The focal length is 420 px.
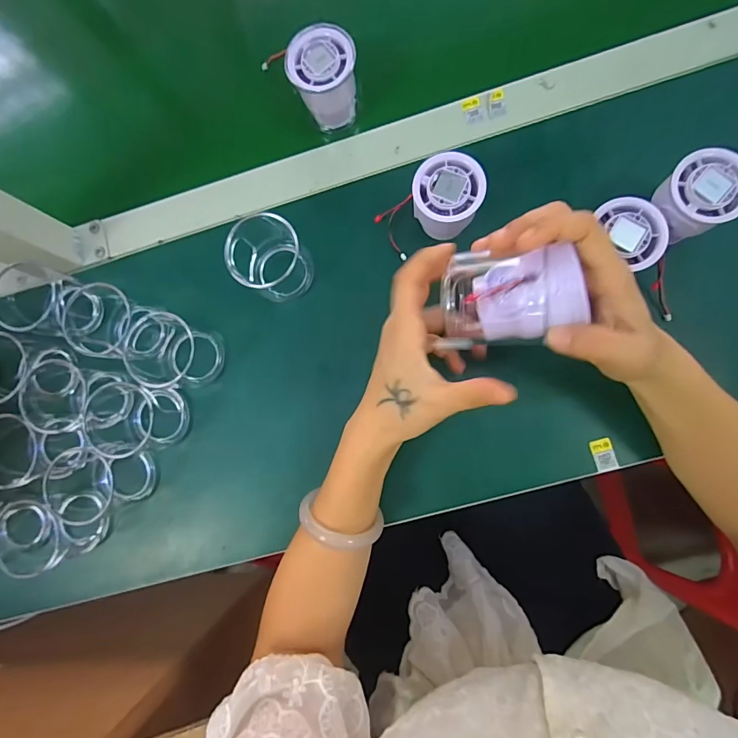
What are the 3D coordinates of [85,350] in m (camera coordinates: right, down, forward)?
(-0.229, -0.015, 0.339)

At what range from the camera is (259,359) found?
375mm

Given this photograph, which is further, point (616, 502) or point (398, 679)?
point (616, 502)

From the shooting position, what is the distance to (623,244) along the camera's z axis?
0.965 feet

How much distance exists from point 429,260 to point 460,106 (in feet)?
0.675

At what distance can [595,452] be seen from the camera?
1.108 feet

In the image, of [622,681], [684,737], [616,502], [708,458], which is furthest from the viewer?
[616,502]

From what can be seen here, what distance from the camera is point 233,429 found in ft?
1.242

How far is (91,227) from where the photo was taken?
39.9 cm

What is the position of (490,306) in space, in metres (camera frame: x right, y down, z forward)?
(0.069, -0.035, 0.237)

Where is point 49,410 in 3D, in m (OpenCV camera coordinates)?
(-0.304, 0.039, 0.399)

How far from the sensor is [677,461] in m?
0.313

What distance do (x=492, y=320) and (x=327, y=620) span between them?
235mm

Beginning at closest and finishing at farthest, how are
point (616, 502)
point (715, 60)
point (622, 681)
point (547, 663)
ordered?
point (622, 681)
point (547, 663)
point (715, 60)
point (616, 502)

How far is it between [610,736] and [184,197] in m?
0.483

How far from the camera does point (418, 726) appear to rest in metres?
0.246

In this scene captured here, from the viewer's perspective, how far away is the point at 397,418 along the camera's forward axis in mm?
269

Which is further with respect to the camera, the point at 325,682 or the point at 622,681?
the point at 325,682

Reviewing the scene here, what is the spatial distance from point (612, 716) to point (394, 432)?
18.6 centimetres

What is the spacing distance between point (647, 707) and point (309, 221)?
0.395 m

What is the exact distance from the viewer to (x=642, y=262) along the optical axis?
11.62 inches

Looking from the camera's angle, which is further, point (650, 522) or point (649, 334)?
point (650, 522)

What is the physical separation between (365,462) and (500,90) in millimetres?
339
